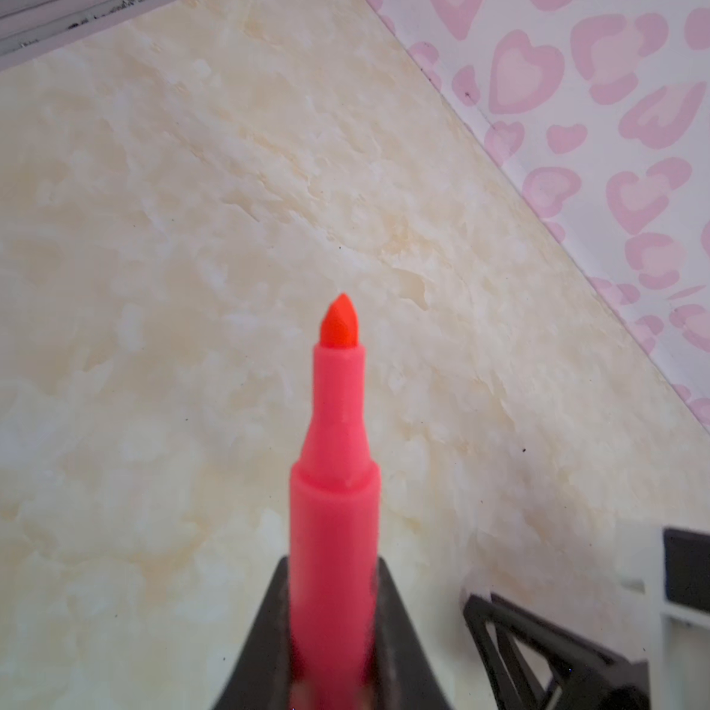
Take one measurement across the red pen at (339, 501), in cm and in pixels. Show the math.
Actual span ≈ 1.4 cm
Edges: (289, 501), (378, 502)
Span in the image = √((378 - 289)² + (502 - 501)²) = 89 px
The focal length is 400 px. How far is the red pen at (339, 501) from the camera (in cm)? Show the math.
Depth = focal length × actual span / span in the image = 400 × 1.4 / 89 = 6.3 cm
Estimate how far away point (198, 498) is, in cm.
21.3
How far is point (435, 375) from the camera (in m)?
0.320
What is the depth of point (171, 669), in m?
0.188
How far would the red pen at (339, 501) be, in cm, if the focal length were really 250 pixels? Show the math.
Depth = focal length × actual span / span in the image = 250 × 1.4 / 89 = 3.9 cm
